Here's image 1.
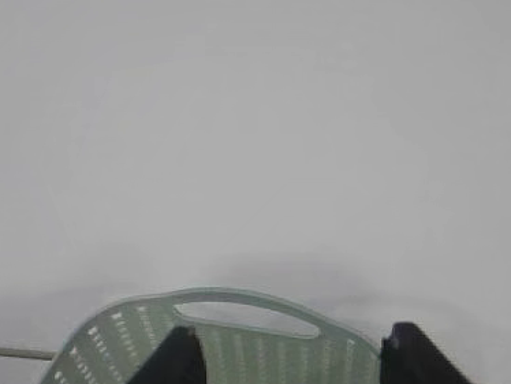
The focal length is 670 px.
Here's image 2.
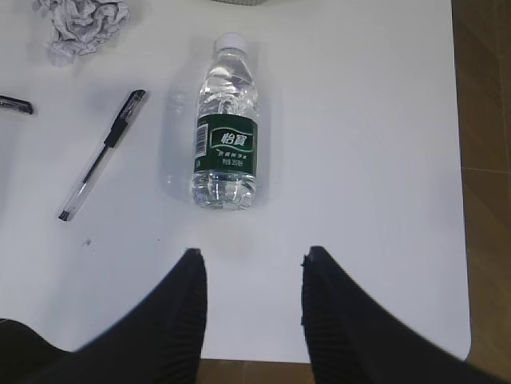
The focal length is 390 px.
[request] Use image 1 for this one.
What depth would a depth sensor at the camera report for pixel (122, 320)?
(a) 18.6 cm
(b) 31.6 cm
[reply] b
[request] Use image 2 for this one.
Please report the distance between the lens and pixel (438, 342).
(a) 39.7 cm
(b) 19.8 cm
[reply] a
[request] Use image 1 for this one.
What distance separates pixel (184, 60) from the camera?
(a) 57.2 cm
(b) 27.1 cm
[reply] a
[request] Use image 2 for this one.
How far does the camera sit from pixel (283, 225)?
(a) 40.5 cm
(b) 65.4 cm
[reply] a
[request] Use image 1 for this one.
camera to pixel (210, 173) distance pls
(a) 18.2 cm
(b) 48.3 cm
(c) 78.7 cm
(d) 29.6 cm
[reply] b
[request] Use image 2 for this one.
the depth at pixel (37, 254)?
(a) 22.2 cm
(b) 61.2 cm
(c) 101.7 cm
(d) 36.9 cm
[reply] d
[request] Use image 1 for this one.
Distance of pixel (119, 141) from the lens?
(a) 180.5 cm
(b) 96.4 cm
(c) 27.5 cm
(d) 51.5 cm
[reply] d
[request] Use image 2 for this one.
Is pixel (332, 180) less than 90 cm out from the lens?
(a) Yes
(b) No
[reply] a
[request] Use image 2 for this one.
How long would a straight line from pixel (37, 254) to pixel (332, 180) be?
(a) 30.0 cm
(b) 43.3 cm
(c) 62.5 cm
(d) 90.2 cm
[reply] a
